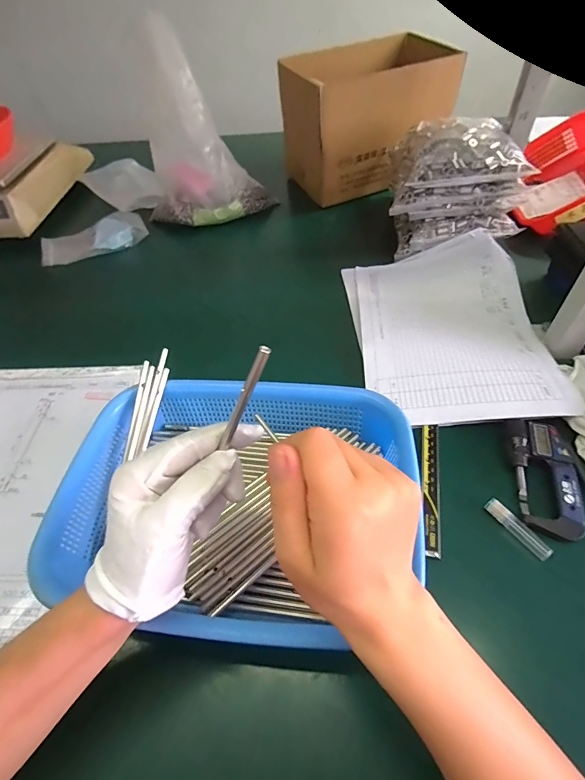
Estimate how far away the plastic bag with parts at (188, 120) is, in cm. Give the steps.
Edge pixels: (147, 13), (265, 210)
Physical size ≈ 38.6 cm
Size in the image = √((265 - 147)² + (210 - 13)²) = 230 px
Focal length ≈ 390 px
Depth = focal length · physical size / size in the image = 390 · 38.6 / 230 = 65.5 cm
